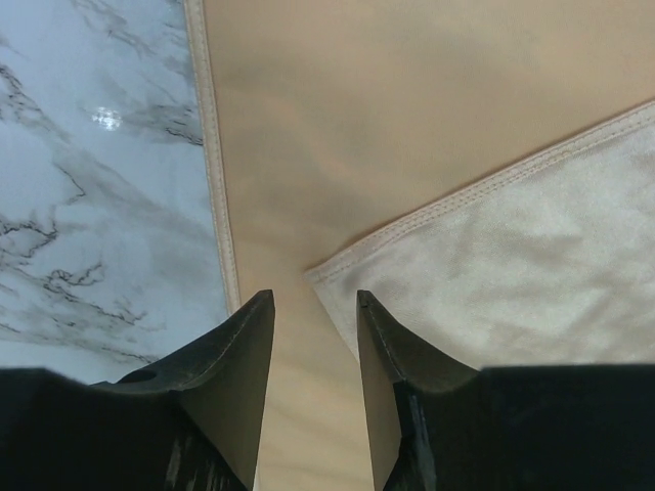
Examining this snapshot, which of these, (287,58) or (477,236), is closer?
(287,58)

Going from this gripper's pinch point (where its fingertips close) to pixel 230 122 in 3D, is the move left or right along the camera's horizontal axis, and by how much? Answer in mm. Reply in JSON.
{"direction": "left", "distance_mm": 34}

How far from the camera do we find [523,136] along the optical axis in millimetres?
159

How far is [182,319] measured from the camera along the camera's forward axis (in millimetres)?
203

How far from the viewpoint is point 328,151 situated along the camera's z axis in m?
0.16

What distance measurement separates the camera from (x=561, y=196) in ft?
0.55

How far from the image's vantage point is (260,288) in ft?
0.63

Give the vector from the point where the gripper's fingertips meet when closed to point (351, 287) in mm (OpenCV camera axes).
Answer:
(16, -1, 41)

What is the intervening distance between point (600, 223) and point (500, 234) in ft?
0.14

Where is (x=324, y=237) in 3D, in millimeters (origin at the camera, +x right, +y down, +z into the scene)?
(-2, -4, 180)

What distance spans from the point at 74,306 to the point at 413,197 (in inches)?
6.96

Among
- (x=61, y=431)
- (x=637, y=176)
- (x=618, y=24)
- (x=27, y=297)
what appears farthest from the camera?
(x=27, y=297)

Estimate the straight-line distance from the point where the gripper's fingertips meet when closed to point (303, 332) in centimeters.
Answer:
5.9

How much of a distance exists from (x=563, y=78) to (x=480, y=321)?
0.11m

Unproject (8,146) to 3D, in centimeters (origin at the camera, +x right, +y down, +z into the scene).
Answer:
(-13.8, -4.3, 17.0)

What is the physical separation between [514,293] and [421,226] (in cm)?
5.7

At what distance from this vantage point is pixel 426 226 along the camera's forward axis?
176 mm

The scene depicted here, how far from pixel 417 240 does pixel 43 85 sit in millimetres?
167

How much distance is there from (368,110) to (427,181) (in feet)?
0.12

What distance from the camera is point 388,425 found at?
0.233 ft

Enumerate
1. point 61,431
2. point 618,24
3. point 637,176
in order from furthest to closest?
point 637,176 → point 618,24 → point 61,431

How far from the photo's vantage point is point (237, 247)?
0.605 feet

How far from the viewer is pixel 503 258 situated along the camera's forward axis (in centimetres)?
18.0

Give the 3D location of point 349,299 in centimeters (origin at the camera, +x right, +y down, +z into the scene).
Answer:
(0.9, 2.5, 19.3)

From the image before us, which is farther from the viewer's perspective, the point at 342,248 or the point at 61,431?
the point at 342,248

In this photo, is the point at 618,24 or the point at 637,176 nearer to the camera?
the point at 618,24

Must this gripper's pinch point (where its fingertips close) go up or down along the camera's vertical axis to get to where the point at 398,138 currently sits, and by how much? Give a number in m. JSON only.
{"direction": "up", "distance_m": 0.063}
